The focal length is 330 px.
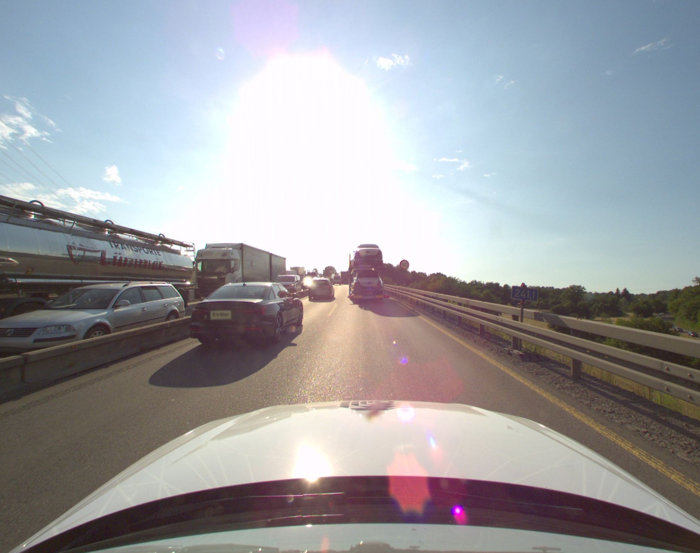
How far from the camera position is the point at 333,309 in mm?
16440

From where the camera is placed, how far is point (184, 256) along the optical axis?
692 inches

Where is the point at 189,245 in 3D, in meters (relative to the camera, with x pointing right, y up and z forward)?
(-8.17, 1.56, 17.36)

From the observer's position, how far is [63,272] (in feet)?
33.0

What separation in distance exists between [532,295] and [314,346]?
4.69 metres

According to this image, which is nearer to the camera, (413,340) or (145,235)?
(413,340)

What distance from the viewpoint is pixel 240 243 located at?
23606 millimetres

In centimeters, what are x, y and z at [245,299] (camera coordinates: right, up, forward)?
(-204, -44, 664)

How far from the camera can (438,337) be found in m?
8.45

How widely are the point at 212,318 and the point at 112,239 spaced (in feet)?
29.8

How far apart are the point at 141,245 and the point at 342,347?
1146 centimetres

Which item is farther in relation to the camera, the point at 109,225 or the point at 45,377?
the point at 109,225

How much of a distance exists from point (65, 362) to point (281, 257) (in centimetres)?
3161

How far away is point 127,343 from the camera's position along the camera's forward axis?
22.4 feet

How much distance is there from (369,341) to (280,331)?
2.45 m

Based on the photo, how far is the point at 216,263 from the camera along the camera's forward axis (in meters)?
23.4

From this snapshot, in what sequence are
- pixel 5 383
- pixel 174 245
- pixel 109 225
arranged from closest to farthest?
pixel 5 383 < pixel 109 225 < pixel 174 245

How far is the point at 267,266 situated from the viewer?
30.2 meters

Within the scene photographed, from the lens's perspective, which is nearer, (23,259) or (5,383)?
(5,383)

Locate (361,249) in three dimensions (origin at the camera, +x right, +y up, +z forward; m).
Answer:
(0.79, 1.63, 20.15)

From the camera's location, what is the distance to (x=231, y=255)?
71.5 ft

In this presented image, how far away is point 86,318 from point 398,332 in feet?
23.1

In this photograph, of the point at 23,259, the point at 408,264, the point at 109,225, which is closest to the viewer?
the point at 23,259
